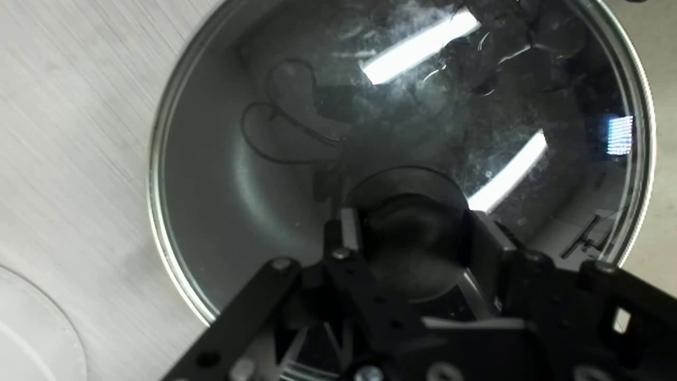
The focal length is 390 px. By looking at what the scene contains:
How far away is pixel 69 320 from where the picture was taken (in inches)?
13.43

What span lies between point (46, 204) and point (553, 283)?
13.69 inches

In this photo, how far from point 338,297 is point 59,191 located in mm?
286

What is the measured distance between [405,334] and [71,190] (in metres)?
0.31

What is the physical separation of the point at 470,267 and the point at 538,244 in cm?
10.6

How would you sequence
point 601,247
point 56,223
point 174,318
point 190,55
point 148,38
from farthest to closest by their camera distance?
point 174,318
point 56,223
point 148,38
point 601,247
point 190,55

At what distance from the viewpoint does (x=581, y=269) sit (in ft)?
0.40

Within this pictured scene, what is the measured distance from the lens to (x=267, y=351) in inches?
3.69

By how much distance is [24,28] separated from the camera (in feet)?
0.85

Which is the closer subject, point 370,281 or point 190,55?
point 370,281

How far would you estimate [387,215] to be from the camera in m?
0.16

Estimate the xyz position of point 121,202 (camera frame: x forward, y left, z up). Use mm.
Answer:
(303, 170, -8)

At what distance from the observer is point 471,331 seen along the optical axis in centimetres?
9.6

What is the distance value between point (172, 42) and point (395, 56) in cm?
15.2

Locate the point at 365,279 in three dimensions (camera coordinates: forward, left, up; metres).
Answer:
(0.109, -0.007, -0.025)

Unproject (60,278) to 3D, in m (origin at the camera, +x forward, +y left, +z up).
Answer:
(0.326, 0.234, -0.073)

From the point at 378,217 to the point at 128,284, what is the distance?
268 millimetres

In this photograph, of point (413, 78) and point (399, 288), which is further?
point (413, 78)

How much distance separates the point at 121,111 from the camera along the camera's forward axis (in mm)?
279

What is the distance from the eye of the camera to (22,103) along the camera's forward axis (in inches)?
10.86

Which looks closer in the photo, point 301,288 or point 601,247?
point 301,288

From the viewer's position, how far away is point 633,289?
0.11 metres

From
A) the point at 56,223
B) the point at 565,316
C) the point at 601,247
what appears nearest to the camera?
the point at 565,316
